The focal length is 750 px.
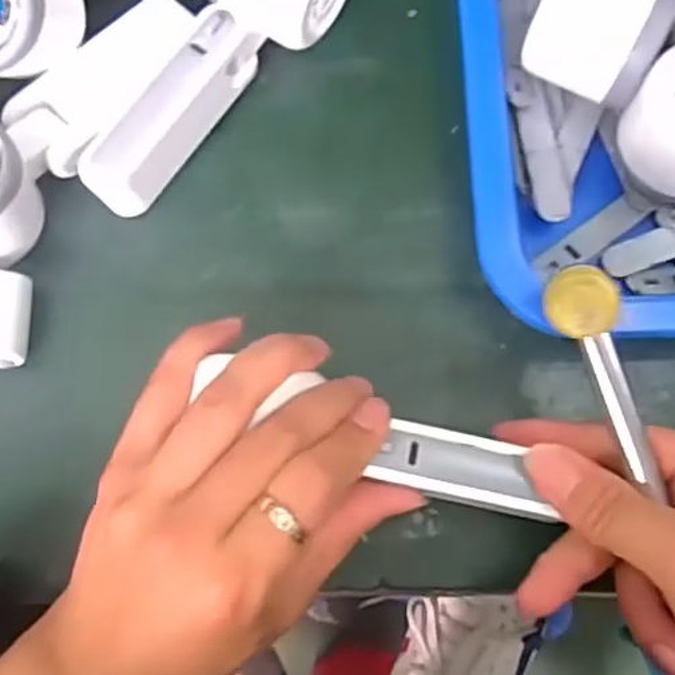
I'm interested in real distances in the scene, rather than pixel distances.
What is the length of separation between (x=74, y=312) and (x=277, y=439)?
5.74 inches

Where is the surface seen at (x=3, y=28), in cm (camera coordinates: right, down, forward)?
(-14.0, -12.9, 30.8)

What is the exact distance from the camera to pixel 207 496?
0.248 metres

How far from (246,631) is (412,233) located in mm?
190

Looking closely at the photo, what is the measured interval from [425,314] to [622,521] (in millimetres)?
130

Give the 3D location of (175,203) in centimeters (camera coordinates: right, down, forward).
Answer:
(-7.7, -6.4, 35.6)

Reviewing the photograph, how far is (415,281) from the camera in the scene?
13.86 inches

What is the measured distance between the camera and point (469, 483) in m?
0.280

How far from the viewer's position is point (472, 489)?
28.0 cm

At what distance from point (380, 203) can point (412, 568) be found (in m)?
0.166

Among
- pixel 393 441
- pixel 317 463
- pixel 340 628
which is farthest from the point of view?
pixel 340 628

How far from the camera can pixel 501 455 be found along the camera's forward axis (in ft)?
0.938

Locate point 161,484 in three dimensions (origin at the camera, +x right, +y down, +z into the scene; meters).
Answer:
(-0.058, 0.048, 0.252)

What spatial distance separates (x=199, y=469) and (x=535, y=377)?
0.505 ft

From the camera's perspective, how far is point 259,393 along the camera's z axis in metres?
0.264

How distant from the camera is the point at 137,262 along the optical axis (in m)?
0.353

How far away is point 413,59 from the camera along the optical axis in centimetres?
37.2

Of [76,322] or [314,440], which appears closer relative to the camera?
[314,440]

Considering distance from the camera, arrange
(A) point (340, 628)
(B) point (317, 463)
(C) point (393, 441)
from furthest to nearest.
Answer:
(A) point (340, 628) → (C) point (393, 441) → (B) point (317, 463)

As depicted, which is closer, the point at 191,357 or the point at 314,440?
the point at 314,440

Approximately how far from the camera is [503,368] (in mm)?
334

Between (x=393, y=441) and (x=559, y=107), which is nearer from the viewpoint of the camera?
(x=393, y=441)

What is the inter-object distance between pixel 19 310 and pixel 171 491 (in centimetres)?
13.3
